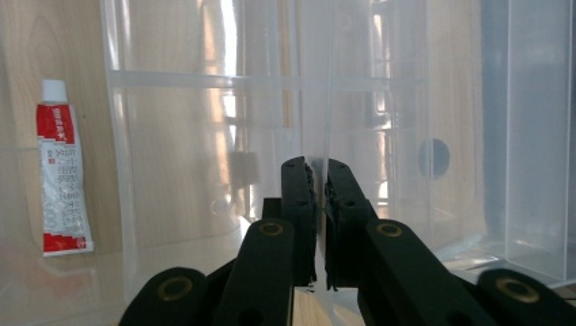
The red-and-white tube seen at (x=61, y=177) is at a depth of 22.3 cm.
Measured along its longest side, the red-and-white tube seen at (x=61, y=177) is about 13.6 cm.
